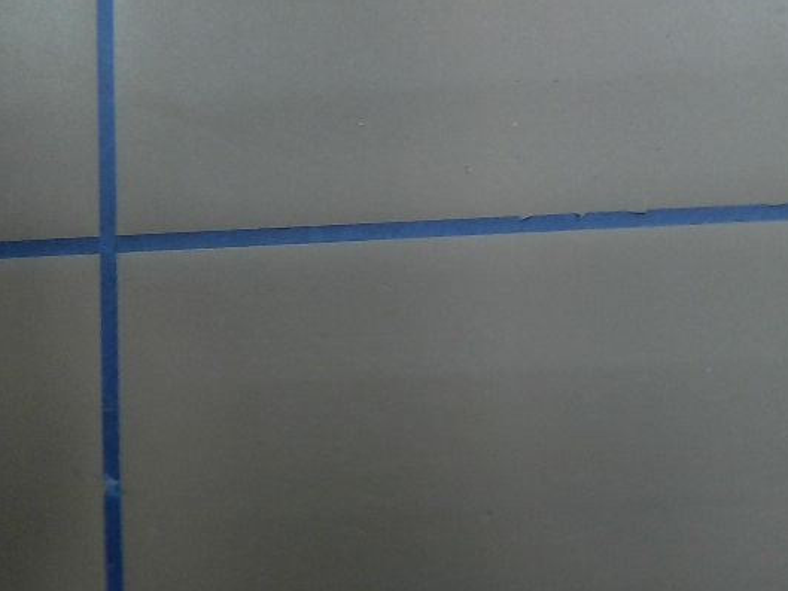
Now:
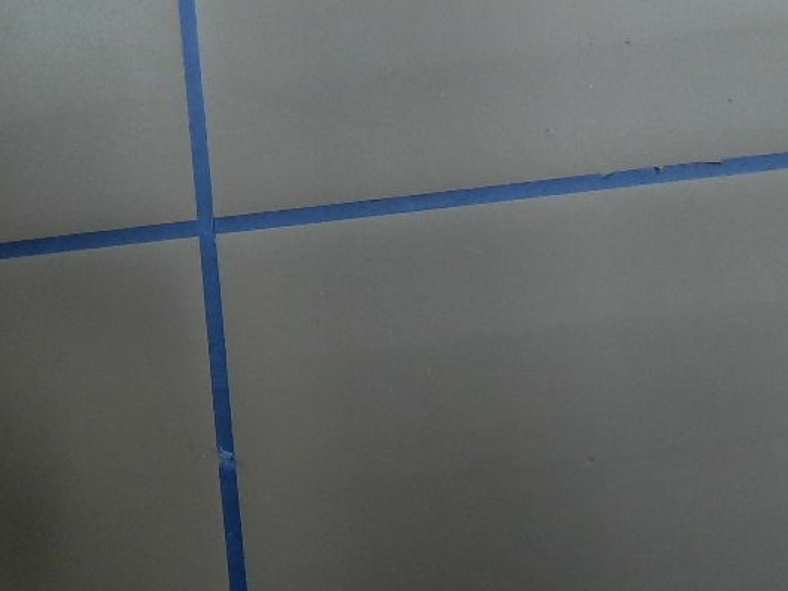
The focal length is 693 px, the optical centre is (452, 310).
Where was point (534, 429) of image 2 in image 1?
[431, 478]
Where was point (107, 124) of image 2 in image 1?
[15, 131]
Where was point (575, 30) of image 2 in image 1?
[505, 65]
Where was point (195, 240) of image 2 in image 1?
[96, 257]
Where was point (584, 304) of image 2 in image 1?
[493, 351]
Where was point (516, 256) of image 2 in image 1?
[425, 297]
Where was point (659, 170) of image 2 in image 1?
[580, 216]
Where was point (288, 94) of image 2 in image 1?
[202, 112]
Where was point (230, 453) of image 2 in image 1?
[115, 481]
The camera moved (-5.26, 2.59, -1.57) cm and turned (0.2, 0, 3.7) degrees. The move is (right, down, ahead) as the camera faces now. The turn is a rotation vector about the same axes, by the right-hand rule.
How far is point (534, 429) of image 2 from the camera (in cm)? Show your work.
Same point in image 1: (431, 478)
Lens distortion: small
With the camera's turn undone = (431, 478) rotated by (-0.2, 0, -3.7) degrees = (442, 482)
Disparity in x = 442 - 534 = -92 px
Pixels from centre = 442 - 452 = -10 px
Depth = (focal length * move right - pixels from centre * move ahead) / disparity = (693 * (-5.26) - (-10) * (-1.57)) / (-92) = (-3645.18 - 15.7) / (-92) = -3660.88 / (-92) = 39.8 cm
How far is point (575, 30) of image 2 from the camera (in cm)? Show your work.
Same point in image 1: (505, 65)
Lens distortion: small
With the camera's turn undone = (505, 65) rotated by (-0.2, 0, -3.7) degrees = (489, 65)
Disparity in x = 489 - 575 = -86 px
Pixels from centre = 489 - 452 = 37 px
Depth = (focal length * move right - pixels from centre * move ahead) / disparity = (693 * (-5.26) - 37 * (-1.57)) / (-86) = (-3645.18 - (-58.09)) / (-86) = -3587.09 / (-86) = 41.7 cm
